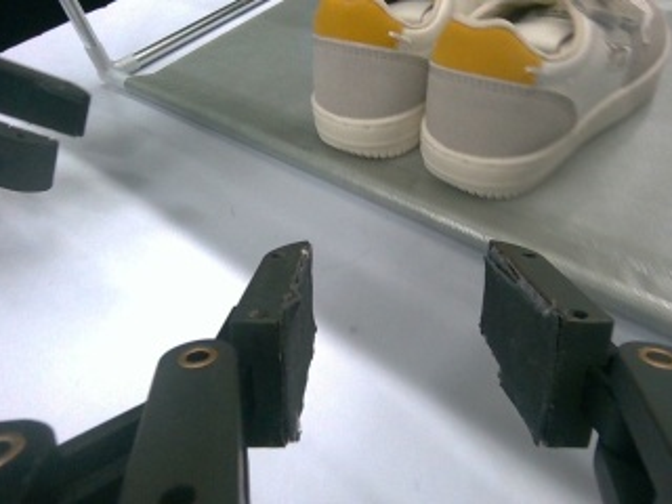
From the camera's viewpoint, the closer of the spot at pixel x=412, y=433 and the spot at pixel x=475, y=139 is the spot at pixel x=412, y=433.
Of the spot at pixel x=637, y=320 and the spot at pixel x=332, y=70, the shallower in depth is the spot at pixel x=637, y=320.
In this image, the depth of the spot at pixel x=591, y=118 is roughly 7.4 inches.
